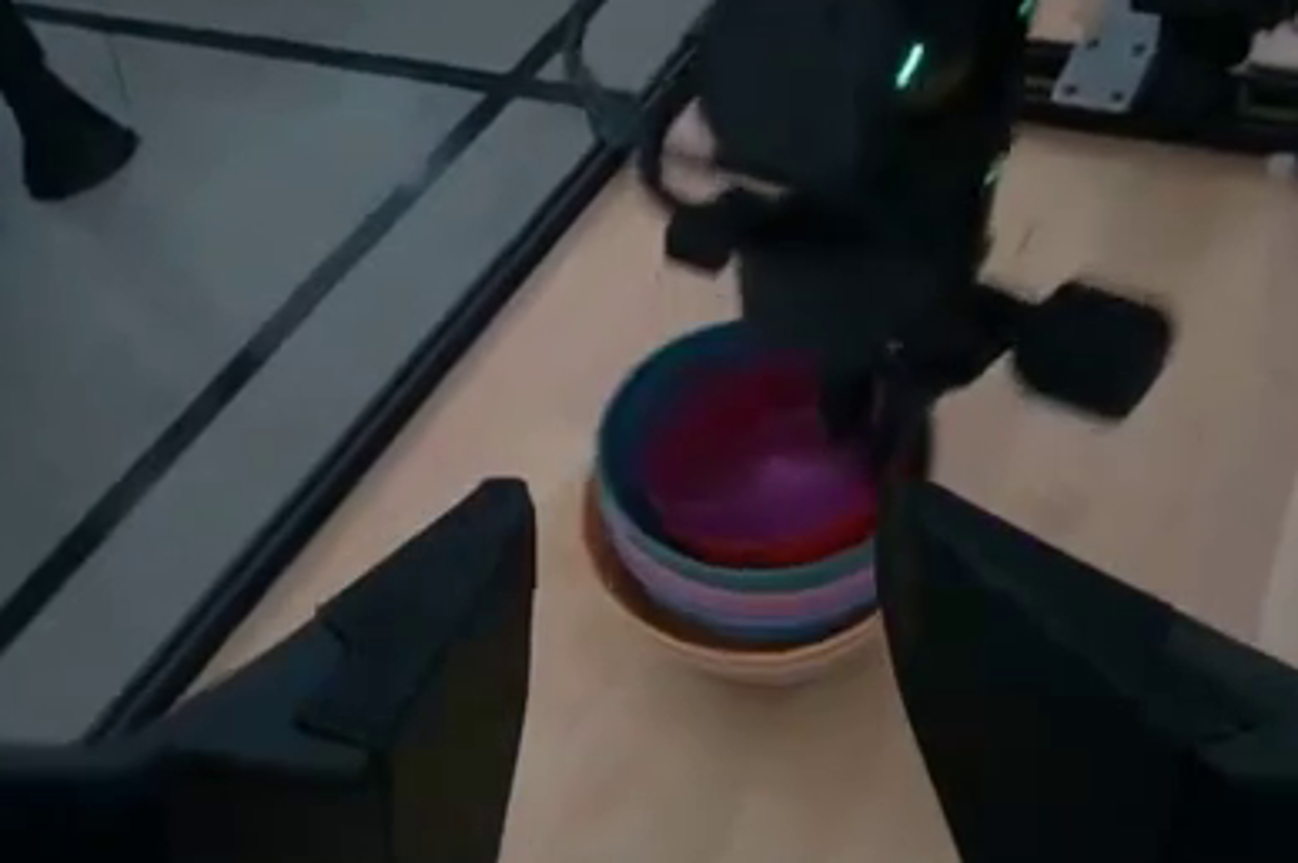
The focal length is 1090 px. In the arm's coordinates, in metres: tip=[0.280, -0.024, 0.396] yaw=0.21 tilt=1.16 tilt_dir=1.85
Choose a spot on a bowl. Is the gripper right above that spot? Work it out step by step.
Bowl: at (761, 667)
Where the gripper would land: below the picture
Error right in the picture ≈ -0.001 m
Error up in the picture ≈ 0.163 m
Picture right, in the arm's axes = (cos(yaw), sin(yaw)) = (cos(0.21), sin(0.21)) = (0.978, 0.208)
Picture up, in the arm's axes = (-sin(yaw), cos(yaw)) = (-0.208, 0.978)
Move = error right * picture right + error up * picture up = -0.001 * (0.978, 0.208) + 0.163 * (-0.208, 0.978) = (-0.035, 0.159) m
Goal = tip + move = (0.280, -0.024) + (-0.035, 0.159) = (0.245, 0.135) m
Length of the move = sqrt((-0.035)^2 + 0.159^2) = 0.163 m
Lined up (within 0.02 m)? 0.163 >= 0.02, so no
